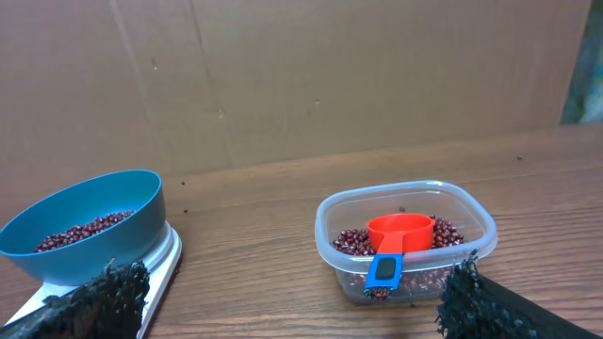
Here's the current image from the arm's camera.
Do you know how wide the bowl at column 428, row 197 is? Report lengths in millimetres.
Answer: Roughly 150 mm.
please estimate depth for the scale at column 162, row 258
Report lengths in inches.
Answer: The scale at column 162, row 258 sits about 14.2 in away.
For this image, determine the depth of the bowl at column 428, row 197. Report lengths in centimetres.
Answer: 33.7 cm, roughly.
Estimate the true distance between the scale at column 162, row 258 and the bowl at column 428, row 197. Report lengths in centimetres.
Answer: ~31.4 cm
